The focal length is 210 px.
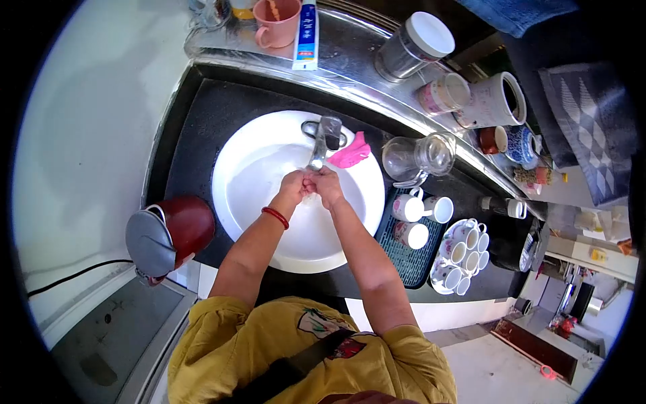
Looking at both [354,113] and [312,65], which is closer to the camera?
[312,65]

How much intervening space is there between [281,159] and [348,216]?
1.050ft

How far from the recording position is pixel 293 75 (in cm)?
42.1

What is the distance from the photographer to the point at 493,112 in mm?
322

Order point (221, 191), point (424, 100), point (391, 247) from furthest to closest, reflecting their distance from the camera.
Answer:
point (391, 247)
point (221, 191)
point (424, 100)

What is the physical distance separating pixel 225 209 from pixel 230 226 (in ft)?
0.156

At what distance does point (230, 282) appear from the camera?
300 mm

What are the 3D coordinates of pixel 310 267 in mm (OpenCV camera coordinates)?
(-52, 184, 561)

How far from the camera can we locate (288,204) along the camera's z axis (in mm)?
470

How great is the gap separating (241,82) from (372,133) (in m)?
0.407

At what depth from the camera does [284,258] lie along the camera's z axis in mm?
559

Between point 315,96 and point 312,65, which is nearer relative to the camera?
point 312,65

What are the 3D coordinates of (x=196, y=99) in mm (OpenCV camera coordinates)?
(-383, -297, 450)

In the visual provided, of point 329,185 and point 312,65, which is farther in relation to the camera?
point 329,185

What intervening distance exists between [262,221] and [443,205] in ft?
1.606

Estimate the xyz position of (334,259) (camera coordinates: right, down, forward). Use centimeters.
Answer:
(1.6, 16.2, 57.3)

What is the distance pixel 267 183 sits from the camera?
635 mm

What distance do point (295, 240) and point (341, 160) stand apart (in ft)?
0.877

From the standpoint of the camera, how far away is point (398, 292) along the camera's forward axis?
0.317m

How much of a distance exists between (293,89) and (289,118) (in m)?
0.082

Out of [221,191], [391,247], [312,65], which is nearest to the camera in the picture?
[312,65]

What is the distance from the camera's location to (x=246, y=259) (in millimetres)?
343

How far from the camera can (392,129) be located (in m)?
0.543
